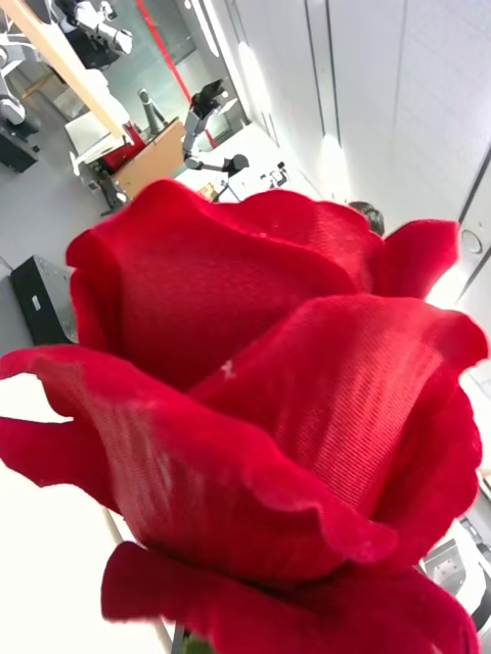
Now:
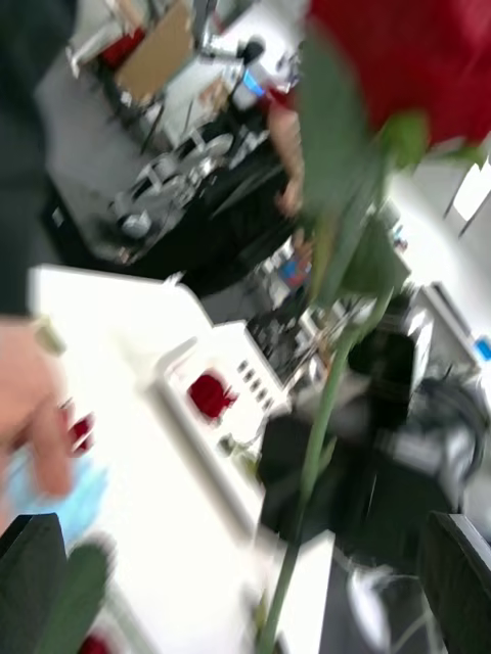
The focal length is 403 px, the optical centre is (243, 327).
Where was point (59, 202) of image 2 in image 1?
[40, 288]
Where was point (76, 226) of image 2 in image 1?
[53, 311]
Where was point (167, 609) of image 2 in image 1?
out of view
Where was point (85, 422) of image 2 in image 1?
out of view
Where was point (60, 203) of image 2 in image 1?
[41, 289]
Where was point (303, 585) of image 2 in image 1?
out of view
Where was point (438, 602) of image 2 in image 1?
on the gripper
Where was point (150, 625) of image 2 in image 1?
out of view
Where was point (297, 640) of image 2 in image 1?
out of view
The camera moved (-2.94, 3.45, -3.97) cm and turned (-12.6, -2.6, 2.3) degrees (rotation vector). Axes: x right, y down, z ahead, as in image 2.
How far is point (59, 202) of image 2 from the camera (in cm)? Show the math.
In image 1: (40, 288)
Lens distortion: small
Corrected for the turn = (40, 288) rotated by (12.6, 2.6, -2.3) degrees = (51, 205)
Shift in x = 51 - 59 = -8 px, too small to triangulate
Estimated depth ≈ 215.5 cm
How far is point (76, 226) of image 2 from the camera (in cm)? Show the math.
In image 1: (53, 311)
Lens distortion: small
Corrected for the turn = (53, 311) rotated by (12.6, 2.6, -2.3) degrees = (67, 229)
Shift in x = 67 - 76 = -9 px, too small to triangulate
Estimated depth ≈ 211.4 cm
